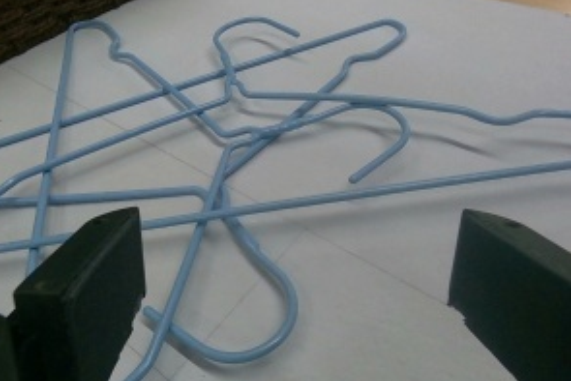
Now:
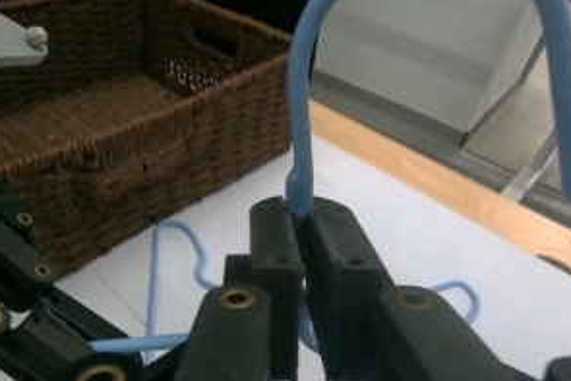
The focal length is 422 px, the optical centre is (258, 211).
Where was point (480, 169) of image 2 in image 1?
hidden
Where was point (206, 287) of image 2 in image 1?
[121, 60]
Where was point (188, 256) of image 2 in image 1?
[102, 42]
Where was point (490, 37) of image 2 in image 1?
out of view
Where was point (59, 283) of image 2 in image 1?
out of view
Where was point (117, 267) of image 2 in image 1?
[30, 60]
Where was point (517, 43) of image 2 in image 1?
out of view
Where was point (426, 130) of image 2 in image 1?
hidden
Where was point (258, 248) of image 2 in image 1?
on the gripper
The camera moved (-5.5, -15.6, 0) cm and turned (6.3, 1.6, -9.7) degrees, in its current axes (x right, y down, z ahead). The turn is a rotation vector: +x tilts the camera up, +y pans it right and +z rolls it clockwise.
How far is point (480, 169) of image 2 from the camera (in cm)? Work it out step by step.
Same point in image 1: hidden, so can't triangulate
Depth by eye ≈ 162.5 cm
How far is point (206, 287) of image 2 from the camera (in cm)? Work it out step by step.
Same point in image 1: (121, 60)
Lens distortion: small
With the camera's turn undone = (121, 60) rotated by (-6.3, -1.6, 9.7) degrees = (136, 88)
Shift in y = 88 − 287 = -199 px
Pixels from centre = 88 − 211 = -123 px
Depth = (focal length × move down − pixels from centre × move ahead) / shift = (422 × (-15.6) − (-123) × 0) / (-199) = (-6583.2 − 0) / (-199) = -6583.2 / (-199) = 33.1 cm
